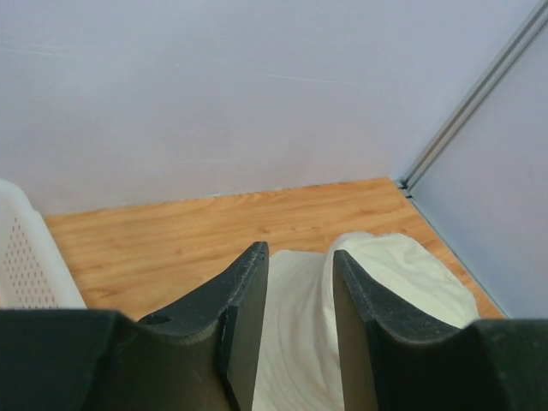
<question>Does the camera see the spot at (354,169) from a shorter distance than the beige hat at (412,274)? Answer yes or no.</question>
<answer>no</answer>
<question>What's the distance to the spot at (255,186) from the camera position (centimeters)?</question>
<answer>Approximately 67.6 cm.</answer>
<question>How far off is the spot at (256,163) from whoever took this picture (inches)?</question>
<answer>Its depth is about 24.7 in.</answer>
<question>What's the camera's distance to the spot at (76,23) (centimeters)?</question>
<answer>About 36.0 cm from the camera.</answer>
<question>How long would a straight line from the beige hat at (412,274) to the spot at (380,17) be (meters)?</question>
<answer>~0.379 m</answer>
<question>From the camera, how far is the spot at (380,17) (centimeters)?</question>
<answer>Close to 50.9 cm.</answer>
